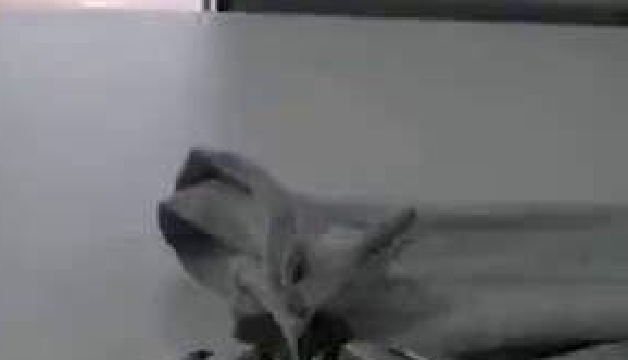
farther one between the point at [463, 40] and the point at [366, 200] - the point at [463, 40]
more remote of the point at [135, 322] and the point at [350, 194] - the point at [350, 194]
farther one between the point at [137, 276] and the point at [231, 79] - the point at [231, 79]
